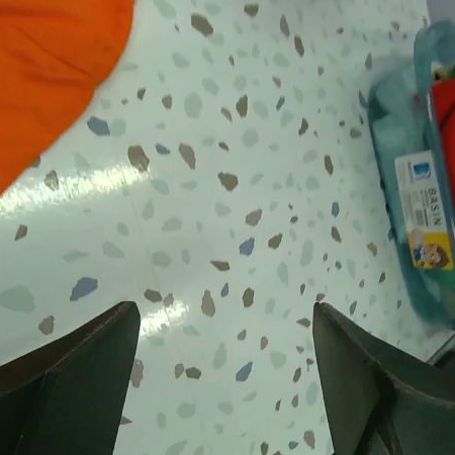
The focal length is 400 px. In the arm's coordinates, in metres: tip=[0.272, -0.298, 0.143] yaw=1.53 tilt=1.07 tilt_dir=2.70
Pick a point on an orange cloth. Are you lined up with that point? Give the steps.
Orange cloth: pixel (9, 71)
Where the gripper would land if it went straight down: (108, 299)
Offset right in the image ~ -0.065 m
Offset up in the image ~ 0.133 m
Image right, in the arm's axes = (cos(yaw), sin(yaw)) = (cos(1.53), sin(1.53)) = (0.041, 0.999)
Image up, in the arm's axes = (-sin(yaw), cos(yaw)) = (-0.999, 0.041)
Move = offset right * image right + offset up * image up = -0.065 * (0.041, 0.999) + 0.133 * (-0.999, 0.041) = (-0.136, -0.059) m
Goal = tip + move = (0.272, -0.298) + (-0.136, -0.059) = (0.136, -0.357) m
Distance to move = sqrt((-0.136)**2 + (-0.059)**2) = 0.148 m
Lined up (within 0.02 m)? 0.148 >= 0.02, so no
